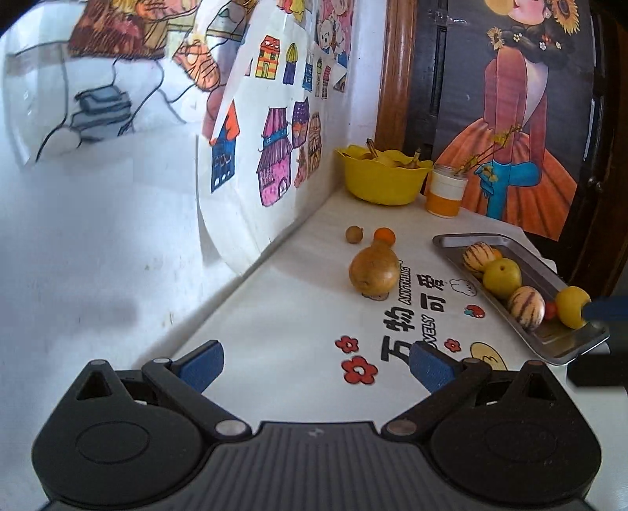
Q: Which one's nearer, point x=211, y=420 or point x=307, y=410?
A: point x=211, y=420
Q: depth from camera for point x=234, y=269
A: around 0.240 m
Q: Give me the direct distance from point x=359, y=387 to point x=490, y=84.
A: around 0.966 m
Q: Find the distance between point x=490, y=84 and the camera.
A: around 0.653 m
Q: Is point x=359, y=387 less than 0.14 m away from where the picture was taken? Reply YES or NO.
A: NO
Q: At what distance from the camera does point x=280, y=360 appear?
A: around 0.219 m
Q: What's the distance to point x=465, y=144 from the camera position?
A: around 0.786 m
